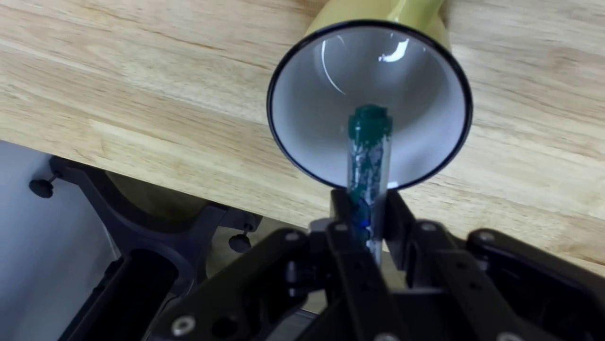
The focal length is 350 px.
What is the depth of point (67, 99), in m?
0.322
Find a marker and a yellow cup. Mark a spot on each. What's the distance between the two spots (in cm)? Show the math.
Marker: at (370, 157), depth ≈ 15.3 cm
Yellow cup: at (316, 108), depth ≈ 21.5 cm
Gap across the image ≈ 3.9 cm
Depth gap = 21.5 - 15.3 = 6.2 cm
Distance = √(gap across the image² + depth gap²) = √(3.9² + 6.2²) = 7.3 cm
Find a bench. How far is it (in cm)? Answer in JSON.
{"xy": [156, 90], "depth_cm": 29.2}
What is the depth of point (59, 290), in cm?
152.3
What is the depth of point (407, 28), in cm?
13.4
